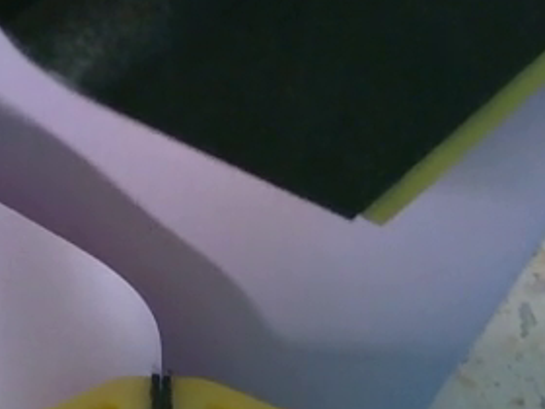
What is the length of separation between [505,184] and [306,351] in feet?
0.121

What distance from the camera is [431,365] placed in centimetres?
11.3

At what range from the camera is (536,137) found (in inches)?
4.53

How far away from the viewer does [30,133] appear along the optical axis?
0.111m

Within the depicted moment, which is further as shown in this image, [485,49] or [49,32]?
[485,49]

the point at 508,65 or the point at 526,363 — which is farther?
the point at 526,363

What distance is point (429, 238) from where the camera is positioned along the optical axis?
11.3cm

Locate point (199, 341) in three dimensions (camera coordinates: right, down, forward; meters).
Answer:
(-0.011, 0.020, 0.111)

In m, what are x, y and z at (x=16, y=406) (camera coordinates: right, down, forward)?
(-0.036, 0.029, 0.107)

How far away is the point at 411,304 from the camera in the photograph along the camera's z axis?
4.44 inches

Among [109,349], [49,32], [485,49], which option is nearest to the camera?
[49,32]

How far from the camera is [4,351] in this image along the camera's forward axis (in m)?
0.107

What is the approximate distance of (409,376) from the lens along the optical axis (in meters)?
0.112

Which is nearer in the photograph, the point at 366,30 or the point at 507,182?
the point at 366,30

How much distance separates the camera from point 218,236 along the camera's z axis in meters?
0.112

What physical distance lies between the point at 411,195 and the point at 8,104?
65mm

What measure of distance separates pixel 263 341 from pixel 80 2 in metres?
0.073

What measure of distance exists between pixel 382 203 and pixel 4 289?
61 mm

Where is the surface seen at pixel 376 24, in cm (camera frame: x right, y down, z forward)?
(0.8, -1.4, 5.8)

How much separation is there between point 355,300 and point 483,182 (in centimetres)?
2.5

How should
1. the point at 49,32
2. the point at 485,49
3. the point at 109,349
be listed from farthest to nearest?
the point at 109,349 → the point at 485,49 → the point at 49,32

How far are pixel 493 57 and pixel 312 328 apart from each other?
0.054 meters

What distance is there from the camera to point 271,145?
2.32 inches
